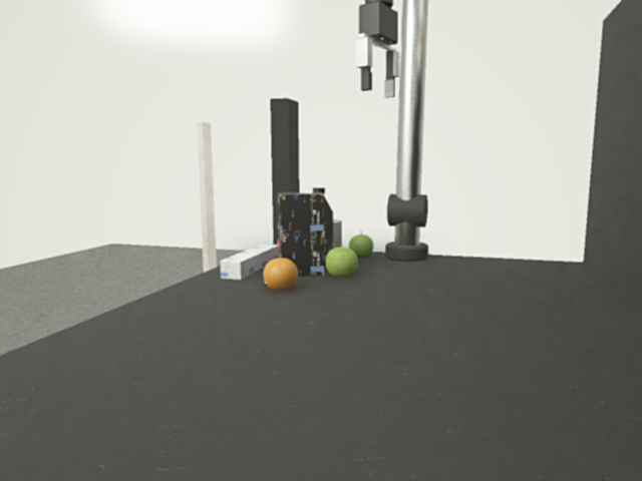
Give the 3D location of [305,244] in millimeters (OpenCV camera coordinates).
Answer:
(-33, 8, 1036)

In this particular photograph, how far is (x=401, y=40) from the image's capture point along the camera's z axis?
1180 millimetres

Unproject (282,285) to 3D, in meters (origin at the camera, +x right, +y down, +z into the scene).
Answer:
(-0.072, 0.083, 0.910)

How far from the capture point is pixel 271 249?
117.3cm

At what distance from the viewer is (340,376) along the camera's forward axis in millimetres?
560

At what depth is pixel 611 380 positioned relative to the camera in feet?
1.771

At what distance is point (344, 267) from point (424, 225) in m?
0.304

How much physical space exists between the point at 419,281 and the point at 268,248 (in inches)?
14.93

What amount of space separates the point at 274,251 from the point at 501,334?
633mm

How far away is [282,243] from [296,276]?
4.90 inches

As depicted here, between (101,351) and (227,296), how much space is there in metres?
0.283

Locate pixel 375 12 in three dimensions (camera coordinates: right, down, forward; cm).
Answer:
(9.4, -39.2, 83.9)

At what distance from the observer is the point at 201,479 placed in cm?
38.2

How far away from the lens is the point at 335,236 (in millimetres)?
1227

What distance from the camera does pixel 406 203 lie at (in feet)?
3.898

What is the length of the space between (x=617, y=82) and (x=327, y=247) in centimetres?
68.2

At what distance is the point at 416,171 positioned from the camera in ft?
3.901

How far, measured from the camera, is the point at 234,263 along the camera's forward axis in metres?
1.021
